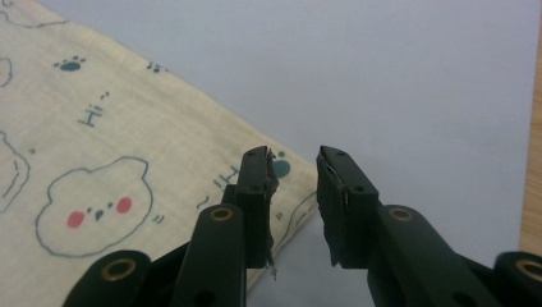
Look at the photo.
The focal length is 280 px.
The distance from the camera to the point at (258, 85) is 17.1 cm.
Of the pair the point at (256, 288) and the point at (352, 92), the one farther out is the point at (352, 92).
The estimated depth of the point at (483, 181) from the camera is 14.2 cm.
